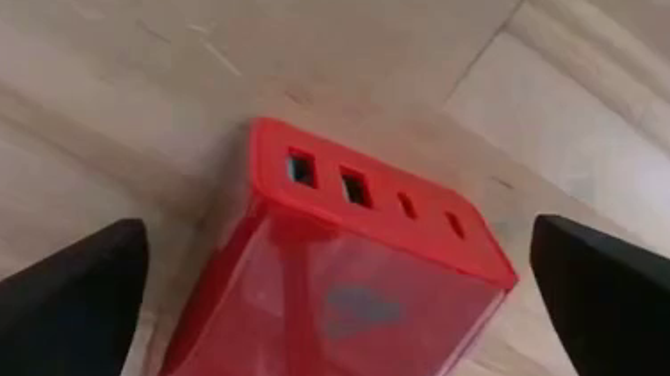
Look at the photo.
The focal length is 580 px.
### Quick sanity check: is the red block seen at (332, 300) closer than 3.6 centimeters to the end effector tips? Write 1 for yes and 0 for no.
1

